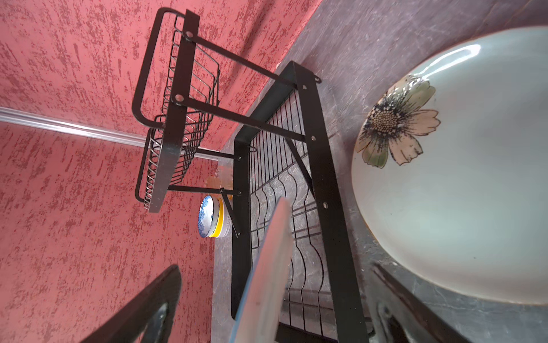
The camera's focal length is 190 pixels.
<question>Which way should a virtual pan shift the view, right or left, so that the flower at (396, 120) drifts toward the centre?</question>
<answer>right</answer>
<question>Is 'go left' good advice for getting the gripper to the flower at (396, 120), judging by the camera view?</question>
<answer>no</answer>
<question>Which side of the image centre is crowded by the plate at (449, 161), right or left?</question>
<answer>right</answer>
